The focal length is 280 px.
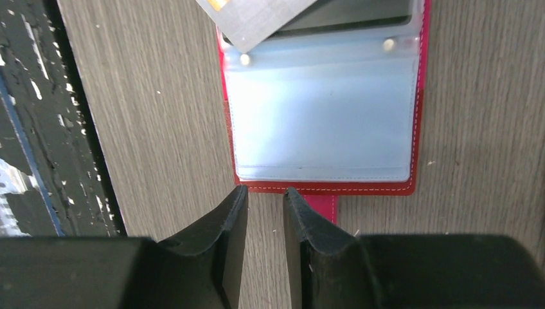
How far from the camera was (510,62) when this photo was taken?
0.405 ft

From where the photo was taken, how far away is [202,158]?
0.181 m

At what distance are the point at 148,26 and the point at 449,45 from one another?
0.158 m

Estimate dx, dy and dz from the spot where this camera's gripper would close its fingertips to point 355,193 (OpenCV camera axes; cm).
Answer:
(5.0, 0.1, 0.3)

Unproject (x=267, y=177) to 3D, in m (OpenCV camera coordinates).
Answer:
(-0.001, 0.011, 0.162)

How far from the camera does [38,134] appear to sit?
208 mm

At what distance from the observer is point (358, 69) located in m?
0.132

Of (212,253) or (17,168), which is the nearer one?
(212,253)

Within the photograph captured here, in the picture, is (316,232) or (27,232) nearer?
(316,232)

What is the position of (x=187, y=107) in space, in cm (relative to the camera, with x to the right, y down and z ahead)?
(-5.0, -3.1, 17.1)

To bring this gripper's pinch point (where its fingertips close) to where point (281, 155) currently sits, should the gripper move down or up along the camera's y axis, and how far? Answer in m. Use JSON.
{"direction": "up", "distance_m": 0.019}

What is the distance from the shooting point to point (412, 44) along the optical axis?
123 millimetres

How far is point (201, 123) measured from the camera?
173mm

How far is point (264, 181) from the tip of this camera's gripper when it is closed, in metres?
0.015

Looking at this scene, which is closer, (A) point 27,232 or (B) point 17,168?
(B) point 17,168

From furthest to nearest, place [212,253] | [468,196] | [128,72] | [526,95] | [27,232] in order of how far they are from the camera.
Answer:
[27,232], [128,72], [468,196], [526,95], [212,253]

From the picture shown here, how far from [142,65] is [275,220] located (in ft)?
0.420

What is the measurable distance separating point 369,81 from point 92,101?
0.177 metres

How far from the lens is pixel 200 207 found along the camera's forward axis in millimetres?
195

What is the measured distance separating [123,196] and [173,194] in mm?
45

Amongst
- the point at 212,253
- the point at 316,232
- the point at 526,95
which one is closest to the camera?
the point at 212,253

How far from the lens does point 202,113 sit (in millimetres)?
170

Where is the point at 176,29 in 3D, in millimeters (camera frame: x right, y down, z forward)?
(-52, -72, 156)

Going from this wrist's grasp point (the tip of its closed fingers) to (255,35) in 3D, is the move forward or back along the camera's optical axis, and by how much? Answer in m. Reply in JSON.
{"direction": "back", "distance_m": 0.019}

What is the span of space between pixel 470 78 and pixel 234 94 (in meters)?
0.115

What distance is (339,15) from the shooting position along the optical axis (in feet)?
0.399

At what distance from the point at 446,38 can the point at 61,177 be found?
0.893ft
